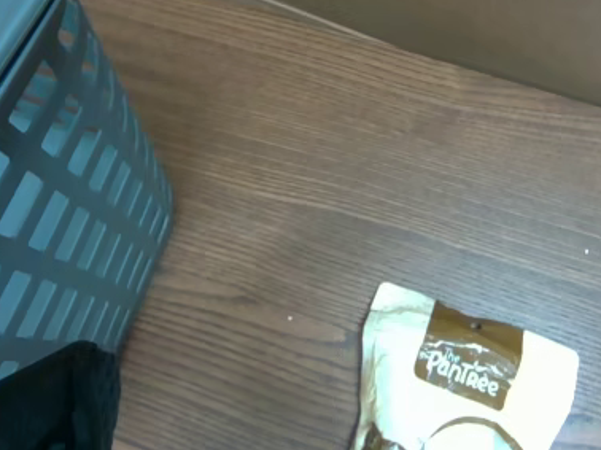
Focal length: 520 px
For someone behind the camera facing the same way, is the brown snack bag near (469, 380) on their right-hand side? yes
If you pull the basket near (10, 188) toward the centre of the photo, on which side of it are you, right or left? right
